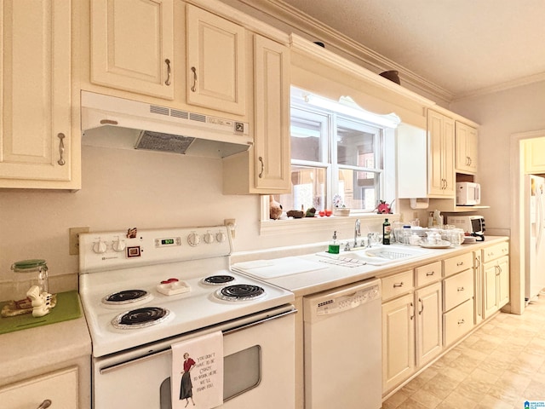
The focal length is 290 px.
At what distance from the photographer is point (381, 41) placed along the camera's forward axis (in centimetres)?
260

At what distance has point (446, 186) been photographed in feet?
11.0

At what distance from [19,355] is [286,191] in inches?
54.1

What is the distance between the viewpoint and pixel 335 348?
157 cm

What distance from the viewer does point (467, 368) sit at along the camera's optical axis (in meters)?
2.38

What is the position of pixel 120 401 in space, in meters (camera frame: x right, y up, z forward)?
(-0.48, -0.63, 0.93)

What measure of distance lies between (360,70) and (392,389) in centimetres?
231

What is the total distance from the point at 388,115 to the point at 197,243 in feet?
6.36

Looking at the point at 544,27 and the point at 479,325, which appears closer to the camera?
the point at 544,27

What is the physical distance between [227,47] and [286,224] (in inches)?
48.7

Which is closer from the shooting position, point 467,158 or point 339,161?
point 339,161

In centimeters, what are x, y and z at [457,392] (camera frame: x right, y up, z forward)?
(132, -134, 209)

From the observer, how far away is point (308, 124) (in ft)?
8.92

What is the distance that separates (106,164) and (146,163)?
20cm

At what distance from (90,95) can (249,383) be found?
135 centimetres

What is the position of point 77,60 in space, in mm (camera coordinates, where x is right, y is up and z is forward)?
(-769, 565, 1151)

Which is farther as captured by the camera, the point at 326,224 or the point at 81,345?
the point at 326,224

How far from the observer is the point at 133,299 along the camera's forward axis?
4.17 feet

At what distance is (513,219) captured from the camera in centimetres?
363

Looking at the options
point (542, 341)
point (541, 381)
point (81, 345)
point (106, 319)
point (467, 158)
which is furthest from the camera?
point (467, 158)

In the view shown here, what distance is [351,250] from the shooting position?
251 cm

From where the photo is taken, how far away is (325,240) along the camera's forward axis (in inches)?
98.9

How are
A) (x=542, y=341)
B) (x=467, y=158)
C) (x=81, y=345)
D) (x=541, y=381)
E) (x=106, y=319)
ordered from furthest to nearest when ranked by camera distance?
(x=467, y=158) > (x=542, y=341) > (x=541, y=381) > (x=106, y=319) > (x=81, y=345)
